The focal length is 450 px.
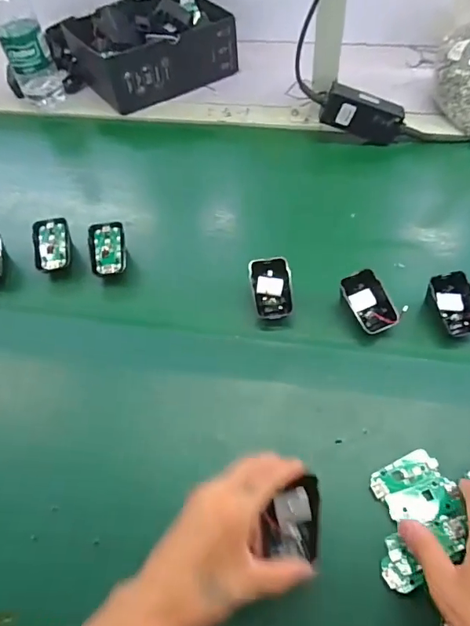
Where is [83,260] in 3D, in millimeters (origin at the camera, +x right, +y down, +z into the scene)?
(-194, -68, 585)

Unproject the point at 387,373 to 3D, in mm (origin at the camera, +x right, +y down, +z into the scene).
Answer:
(162, 64, 472)

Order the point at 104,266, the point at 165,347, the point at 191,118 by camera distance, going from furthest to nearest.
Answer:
the point at 191,118, the point at 165,347, the point at 104,266

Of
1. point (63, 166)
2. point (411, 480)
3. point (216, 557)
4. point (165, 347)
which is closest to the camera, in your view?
point (216, 557)

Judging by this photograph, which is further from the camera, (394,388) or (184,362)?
(184,362)

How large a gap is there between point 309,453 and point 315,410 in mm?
45

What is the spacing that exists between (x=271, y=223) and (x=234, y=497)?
2.081 feet

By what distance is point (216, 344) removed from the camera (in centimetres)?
61.7

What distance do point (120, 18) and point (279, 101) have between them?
30.1cm

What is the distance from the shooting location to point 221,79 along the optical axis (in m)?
0.82

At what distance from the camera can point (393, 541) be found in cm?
36.9

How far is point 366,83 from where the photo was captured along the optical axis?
0.78 meters

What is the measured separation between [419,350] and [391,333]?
0.04m

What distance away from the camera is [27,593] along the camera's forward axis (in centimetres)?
48.8

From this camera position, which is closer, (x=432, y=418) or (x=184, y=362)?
(x=432, y=418)

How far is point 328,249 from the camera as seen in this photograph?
0.80 metres

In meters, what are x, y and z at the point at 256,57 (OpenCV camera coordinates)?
(0.042, -0.474, 0.847)

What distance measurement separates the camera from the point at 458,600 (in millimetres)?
285

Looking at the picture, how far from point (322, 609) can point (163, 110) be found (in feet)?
2.43

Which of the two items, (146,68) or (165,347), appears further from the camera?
(146,68)

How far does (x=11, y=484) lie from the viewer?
1.656 feet

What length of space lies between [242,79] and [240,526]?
0.76 metres

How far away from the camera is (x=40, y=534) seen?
0.51 meters
